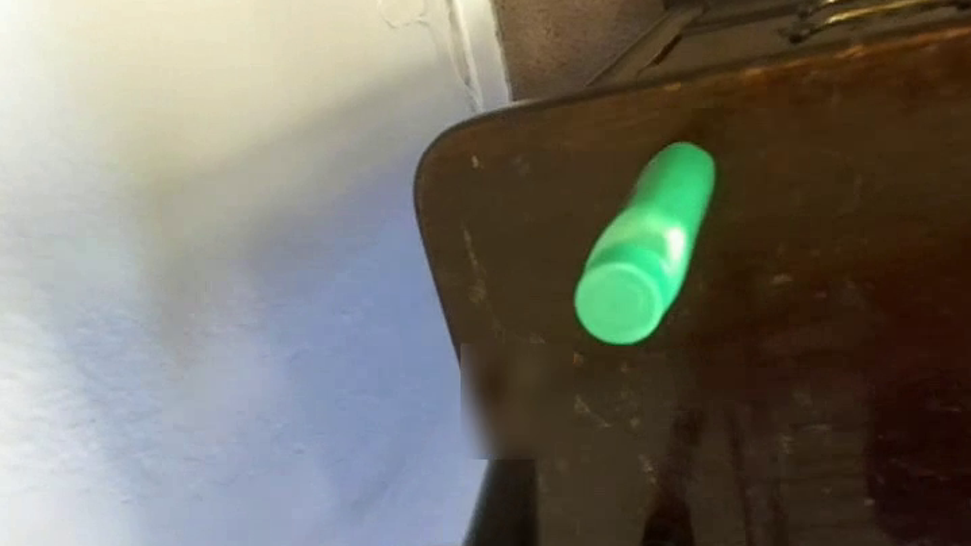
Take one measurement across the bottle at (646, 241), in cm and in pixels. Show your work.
Physical size ≈ 2.3 cm
Edges: (610, 223), (689, 263)
Size in the image = √((689 − 610)² + (263 − 223)²) = 89 px
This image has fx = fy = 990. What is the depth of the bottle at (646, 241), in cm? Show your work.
Distance = focal length × physical size / size in the image = 990 × 2.3 / 89 = 25.6 cm
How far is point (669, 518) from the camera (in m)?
0.391
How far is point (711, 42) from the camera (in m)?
0.566
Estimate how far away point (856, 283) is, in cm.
33.3
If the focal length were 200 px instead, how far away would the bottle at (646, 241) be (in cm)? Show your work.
Distance = focal length × physical size / size in the image = 200 × 2.3 / 89 = 5.2 cm
